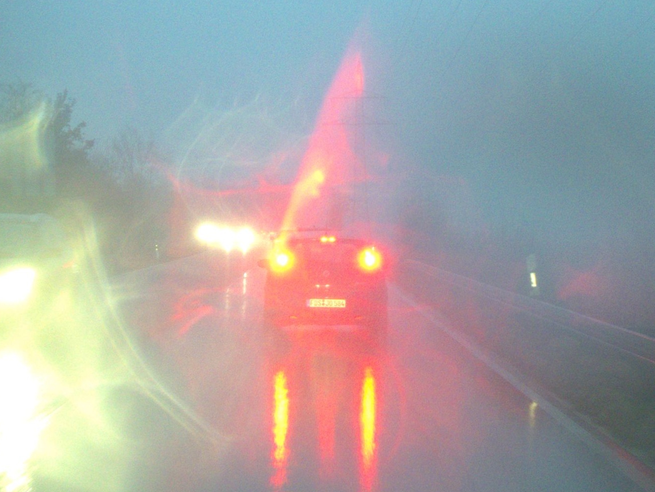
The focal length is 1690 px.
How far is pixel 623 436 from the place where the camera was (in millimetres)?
12757

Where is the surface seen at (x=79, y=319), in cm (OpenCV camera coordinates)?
(-337, 98, 2302)

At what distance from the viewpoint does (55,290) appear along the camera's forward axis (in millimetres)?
23099

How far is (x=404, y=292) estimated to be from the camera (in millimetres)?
21661

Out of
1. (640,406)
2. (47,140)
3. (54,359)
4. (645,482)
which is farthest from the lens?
(47,140)

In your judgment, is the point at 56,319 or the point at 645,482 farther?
the point at 56,319

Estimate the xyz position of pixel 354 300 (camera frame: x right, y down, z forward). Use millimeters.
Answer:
(347, 691, 21571)

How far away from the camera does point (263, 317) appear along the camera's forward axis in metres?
21.7

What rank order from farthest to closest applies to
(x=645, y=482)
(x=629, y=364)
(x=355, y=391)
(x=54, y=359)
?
(x=54, y=359)
(x=355, y=391)
(x=629, y=364)
(x=645, y=482)

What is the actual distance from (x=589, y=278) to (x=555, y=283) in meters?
0.46

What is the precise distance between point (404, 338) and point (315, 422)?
1.56 m

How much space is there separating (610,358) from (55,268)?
8.43 m

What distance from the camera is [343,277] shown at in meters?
21.6

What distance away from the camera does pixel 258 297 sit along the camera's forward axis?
21.6 m

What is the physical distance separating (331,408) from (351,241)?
2.13 meters

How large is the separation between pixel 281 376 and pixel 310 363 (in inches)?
16.2

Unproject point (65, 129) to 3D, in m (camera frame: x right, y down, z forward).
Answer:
(-7.14, -3.15, 46.31)

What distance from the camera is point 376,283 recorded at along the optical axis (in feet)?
70.9

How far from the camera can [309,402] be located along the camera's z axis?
21478 mm

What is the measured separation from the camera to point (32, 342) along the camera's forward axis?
898 inches

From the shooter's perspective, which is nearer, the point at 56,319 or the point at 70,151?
the point at 56,319

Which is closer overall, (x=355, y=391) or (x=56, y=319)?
(x=355, y=391)

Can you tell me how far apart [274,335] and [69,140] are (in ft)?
85.2
